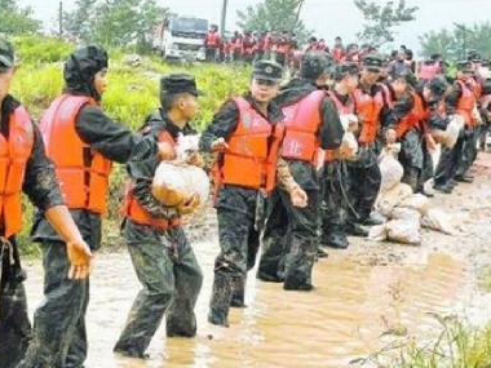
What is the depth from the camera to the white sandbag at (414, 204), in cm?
1178.1
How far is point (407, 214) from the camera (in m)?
11.508
